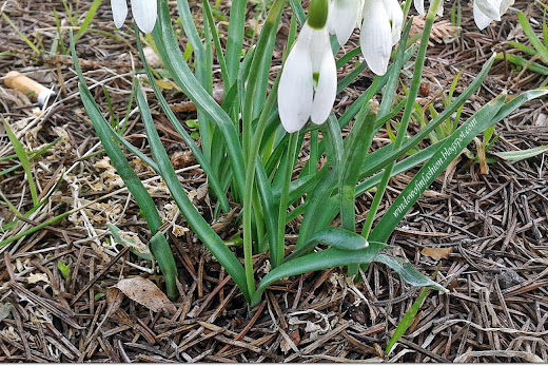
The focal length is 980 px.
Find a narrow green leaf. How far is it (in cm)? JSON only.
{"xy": [187, 204], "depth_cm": 30.6}
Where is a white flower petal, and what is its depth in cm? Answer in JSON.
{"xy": [295, 89], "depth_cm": 24.4}
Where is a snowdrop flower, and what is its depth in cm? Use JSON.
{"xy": [309, 72], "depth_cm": 24.4}
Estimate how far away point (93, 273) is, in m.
0.328
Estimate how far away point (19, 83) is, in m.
0.419
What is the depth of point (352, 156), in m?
0.277
